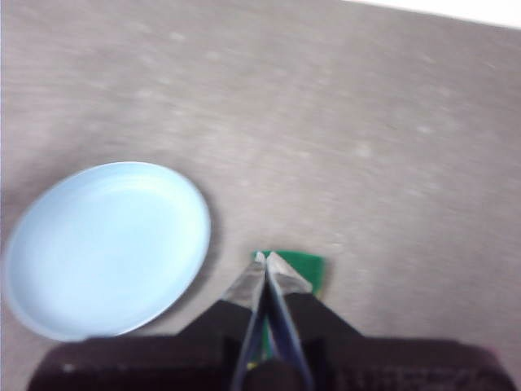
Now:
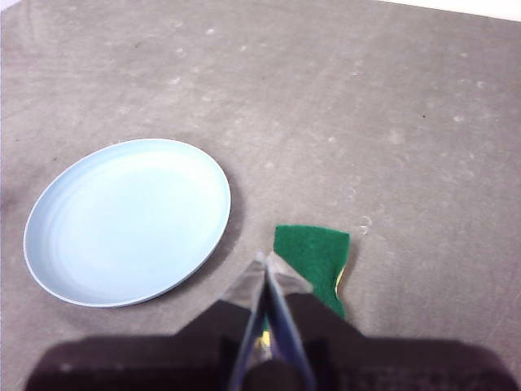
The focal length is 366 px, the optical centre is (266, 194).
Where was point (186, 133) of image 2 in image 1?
[160, 152]
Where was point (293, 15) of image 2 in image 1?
[262, 18]
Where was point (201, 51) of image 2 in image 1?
[170, 59]
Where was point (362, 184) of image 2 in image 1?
[335, 200]
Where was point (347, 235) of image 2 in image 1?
[319, 257]
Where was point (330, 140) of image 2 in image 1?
[302, 155]
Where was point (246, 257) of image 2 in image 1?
[225, 281]
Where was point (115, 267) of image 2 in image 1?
[96, 300]
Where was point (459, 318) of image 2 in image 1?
[426, 332]
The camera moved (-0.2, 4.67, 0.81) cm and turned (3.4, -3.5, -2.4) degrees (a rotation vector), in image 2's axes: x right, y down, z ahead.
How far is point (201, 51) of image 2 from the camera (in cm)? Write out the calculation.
Match in image 1: (170, 59)
Lens distortion: small
With the camera's turn undone = (170, 59) rotated by (-3.4, 3.5, 2.4) degrees = (200, 82)
Parallax in y = 82 - 51 = 31 px
Pixels from centre = 82 - 194 = -112 px
Depth = (focal length · move down - pixels from centre · move ahead) / parallax = (366 · 4.67 - (-112) · 0.81) / 31 = (1709.22 - (-90.72)) / 31 = 1799.94 / 31 = 58.1 cm
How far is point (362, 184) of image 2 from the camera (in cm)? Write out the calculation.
Match in image 1: (335, 200)
Lens distortion: small
With the camera's turn undone = (335, 200) rotated by (-3.4, 3.5, 2.4) degrees = (358, 225)
Parallax in y = 225 - 184 = 41 px
Pixels from centre = 225 - 194 = 31 px
Depth = (focal length · move down - pixels from centre · move ahead) / parallax = (366 · 4.67 - 31 · 0.81) / 41 = (1709.22 - 25.11) / 41 = 1684.11 / 41 = 41.1 cm
